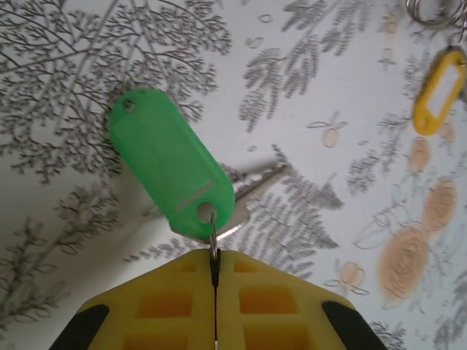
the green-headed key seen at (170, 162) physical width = 0.9in
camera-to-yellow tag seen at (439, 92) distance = 7.0in
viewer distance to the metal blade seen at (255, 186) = 5.1in
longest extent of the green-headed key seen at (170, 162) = 1.9in
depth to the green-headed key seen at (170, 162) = 3.8in
